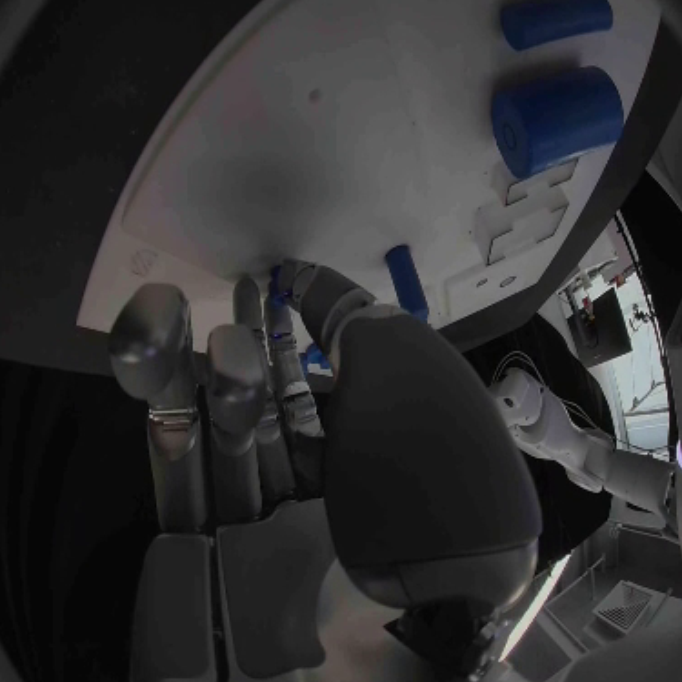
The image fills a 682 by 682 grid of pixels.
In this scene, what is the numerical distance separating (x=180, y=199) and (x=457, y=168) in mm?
131

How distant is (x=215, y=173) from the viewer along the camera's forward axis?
0.07 metres

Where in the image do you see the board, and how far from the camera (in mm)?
(368, 137), 77 mm

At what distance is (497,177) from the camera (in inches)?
4.58

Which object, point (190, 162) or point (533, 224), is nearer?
point (190, 162)

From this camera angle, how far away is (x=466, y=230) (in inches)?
6.47

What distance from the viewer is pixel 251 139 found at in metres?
0.07

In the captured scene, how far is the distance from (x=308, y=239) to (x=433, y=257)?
0.12 metres

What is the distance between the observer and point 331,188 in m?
0.09

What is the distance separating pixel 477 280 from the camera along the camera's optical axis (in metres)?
0.23

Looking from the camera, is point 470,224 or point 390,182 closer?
point 390,182

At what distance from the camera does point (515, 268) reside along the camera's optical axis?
8.95 inches

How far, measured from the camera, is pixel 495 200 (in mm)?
137

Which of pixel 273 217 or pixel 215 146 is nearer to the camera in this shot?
pixel 215 146

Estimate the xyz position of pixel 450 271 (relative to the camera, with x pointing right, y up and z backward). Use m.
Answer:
(0.103, 0.053, -0.216)

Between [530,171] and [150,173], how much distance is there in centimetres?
14.1

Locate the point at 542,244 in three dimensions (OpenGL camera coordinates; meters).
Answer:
(0.214, 0.084, -0.202)

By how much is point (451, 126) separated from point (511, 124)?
28mm
